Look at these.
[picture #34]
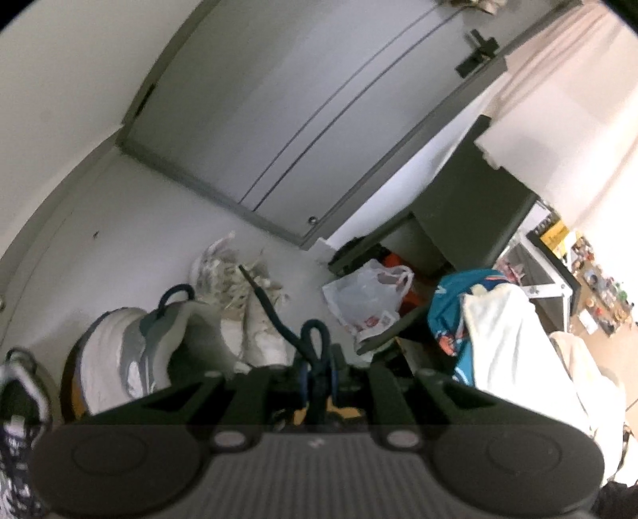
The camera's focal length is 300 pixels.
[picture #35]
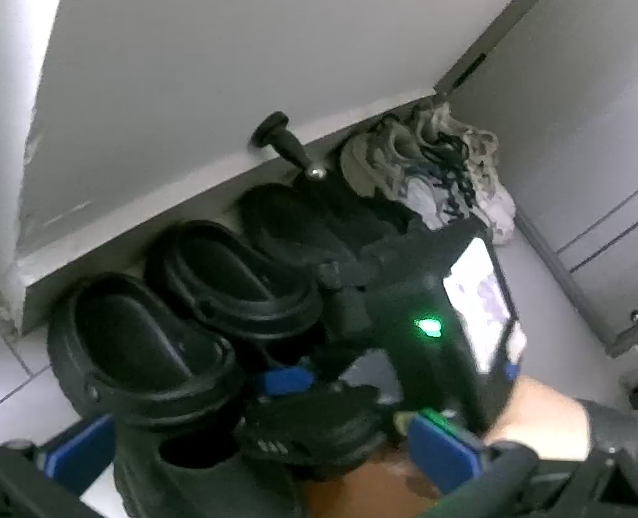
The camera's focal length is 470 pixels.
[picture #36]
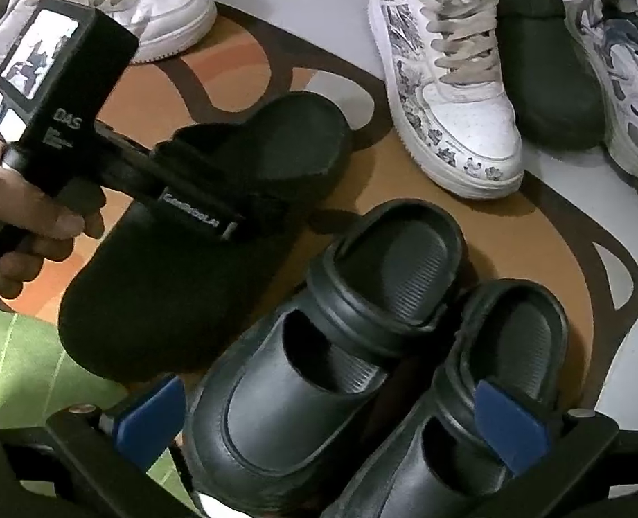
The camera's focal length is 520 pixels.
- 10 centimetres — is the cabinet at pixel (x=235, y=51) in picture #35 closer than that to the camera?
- no
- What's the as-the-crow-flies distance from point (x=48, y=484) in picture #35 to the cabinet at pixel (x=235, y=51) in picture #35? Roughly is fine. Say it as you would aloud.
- twenty-seven centimetres
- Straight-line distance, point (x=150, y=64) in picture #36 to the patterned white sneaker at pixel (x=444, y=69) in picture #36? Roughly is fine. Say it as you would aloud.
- twenty-nine centimetres
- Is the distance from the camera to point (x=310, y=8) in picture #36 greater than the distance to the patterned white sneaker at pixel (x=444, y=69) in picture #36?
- yes
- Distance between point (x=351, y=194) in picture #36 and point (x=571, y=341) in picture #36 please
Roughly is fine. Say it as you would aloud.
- twenty-two centimetres
